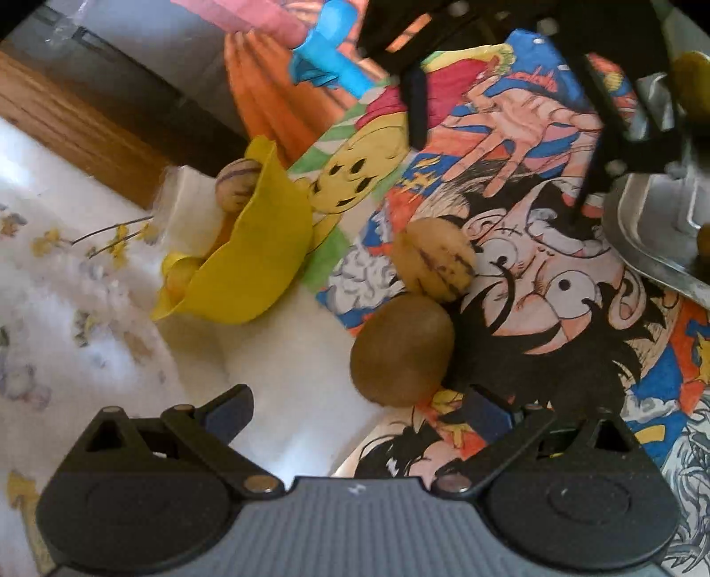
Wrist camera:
What's the camera depth reading for pixel [481, 161]?
Answer: Approximately 225 mm
How far is pixel [475, 116] from me, looking through this camera?
Answer: Approximately 235 mm
Which of pixel [566, 211] and pixel [286, 225] is at the greater distance from the camera?
Answer: Pixel [286, 225]
Need depth of pixel [385, 58] from the camera.
Answer: Approximately 129 mm
In this image, is pixel [127, 186] over 700 mm away from the camera?
Answer: No
